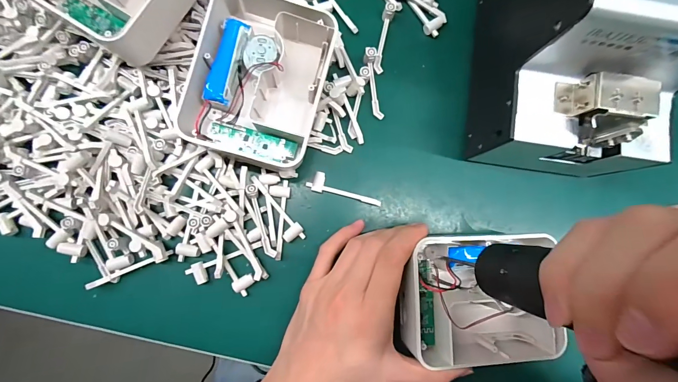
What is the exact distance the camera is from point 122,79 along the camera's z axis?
0.937 ft

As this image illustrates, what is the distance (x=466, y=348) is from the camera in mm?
271

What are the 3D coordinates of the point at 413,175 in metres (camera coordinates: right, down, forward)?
(0.072, -0.015, 0.308)

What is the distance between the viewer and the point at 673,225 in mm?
98

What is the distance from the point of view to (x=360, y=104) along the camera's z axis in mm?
307

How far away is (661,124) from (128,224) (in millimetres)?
432

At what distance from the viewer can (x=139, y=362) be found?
135.4 centimetres

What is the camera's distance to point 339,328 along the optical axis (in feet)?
0.76

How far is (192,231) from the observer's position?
280 mm

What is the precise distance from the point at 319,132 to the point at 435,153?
0.11 metres

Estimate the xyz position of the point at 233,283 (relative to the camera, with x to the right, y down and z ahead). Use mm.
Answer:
(-91, 80, 276)

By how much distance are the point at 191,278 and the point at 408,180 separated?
214 millimetres

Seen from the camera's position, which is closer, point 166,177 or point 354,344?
point 354,344

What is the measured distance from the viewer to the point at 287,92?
0.943 feet

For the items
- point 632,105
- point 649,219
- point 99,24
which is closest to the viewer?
point 649,219

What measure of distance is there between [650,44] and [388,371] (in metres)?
0.27

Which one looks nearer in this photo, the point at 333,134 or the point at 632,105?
the point at 632,105

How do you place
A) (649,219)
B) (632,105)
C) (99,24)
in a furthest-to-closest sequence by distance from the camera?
1. (99,24)
2. (632,105)
3. (649,219)

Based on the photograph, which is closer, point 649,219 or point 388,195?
point 649,219

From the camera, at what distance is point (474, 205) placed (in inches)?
12.20

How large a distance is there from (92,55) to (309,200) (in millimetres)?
227

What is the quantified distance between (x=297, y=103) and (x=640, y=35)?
0.24 metres

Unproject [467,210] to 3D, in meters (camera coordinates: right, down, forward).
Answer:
(0.124, 0.019, 0.309)
